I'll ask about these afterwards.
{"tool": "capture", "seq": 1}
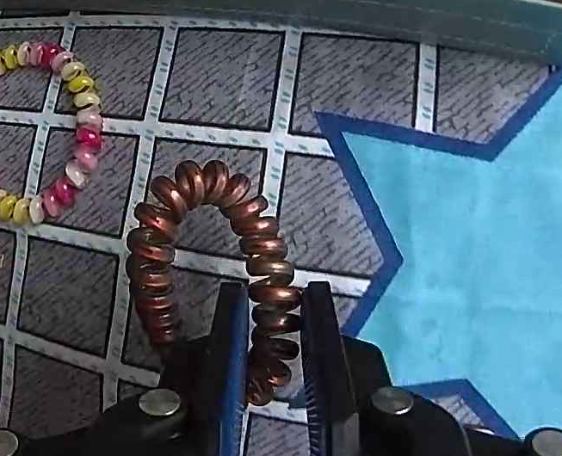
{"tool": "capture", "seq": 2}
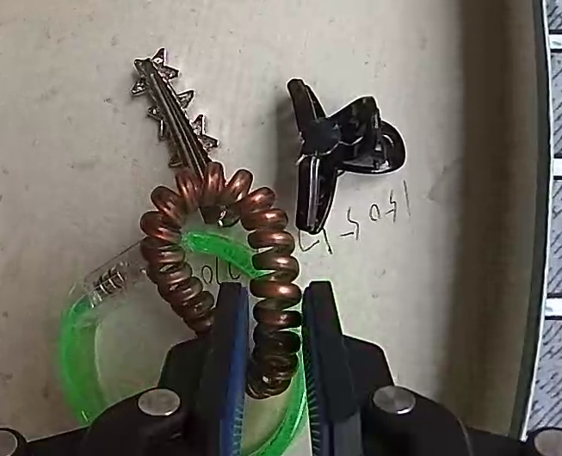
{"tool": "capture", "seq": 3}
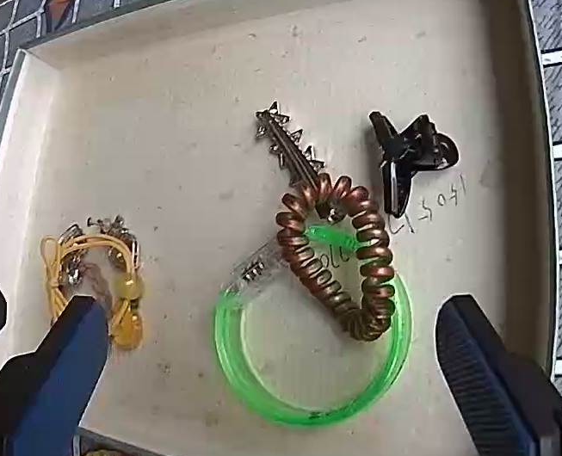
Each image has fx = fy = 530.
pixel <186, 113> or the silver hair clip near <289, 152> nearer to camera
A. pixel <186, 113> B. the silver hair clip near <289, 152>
B.
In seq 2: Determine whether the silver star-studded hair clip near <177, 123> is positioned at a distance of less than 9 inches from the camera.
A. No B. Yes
B.
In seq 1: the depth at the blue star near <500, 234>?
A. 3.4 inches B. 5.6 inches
B.
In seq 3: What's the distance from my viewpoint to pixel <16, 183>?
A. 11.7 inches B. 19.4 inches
A.
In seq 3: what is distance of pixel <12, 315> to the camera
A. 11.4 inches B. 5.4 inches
A.
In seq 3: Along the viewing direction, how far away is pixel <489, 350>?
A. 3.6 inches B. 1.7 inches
A.
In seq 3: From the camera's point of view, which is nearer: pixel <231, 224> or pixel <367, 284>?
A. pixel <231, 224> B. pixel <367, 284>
B.
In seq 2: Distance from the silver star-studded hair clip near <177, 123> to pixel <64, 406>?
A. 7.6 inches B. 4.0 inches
B.
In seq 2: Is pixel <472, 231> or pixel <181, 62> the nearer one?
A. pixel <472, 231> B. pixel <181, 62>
A.
